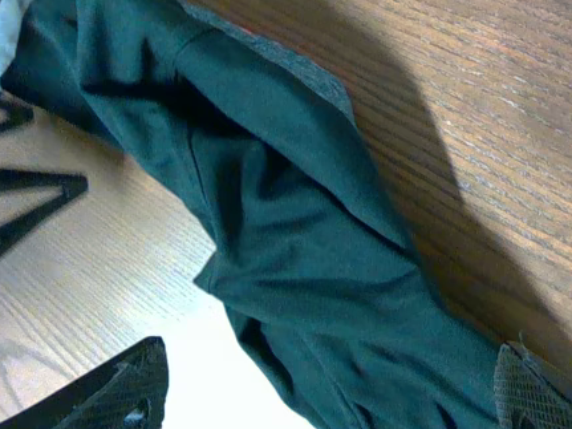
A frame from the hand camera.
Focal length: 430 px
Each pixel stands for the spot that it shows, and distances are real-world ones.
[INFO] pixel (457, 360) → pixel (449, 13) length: 18 centimetres
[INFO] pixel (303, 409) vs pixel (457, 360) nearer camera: pixel (457, 360)
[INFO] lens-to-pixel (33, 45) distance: 34 centimetres
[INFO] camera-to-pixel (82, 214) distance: 34 centimetres
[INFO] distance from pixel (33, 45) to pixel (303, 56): 21 centimetres
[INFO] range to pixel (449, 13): 22 centimetres
